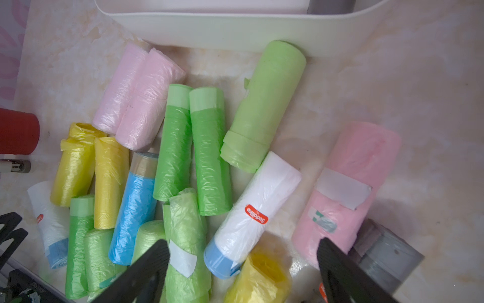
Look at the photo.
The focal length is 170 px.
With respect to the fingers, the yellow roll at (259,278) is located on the right.
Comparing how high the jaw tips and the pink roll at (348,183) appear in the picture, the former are lower.
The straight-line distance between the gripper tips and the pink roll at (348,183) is 11 centimeters.
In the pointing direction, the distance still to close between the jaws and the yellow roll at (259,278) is 4 centimeters.
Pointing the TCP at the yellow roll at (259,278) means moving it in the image down.
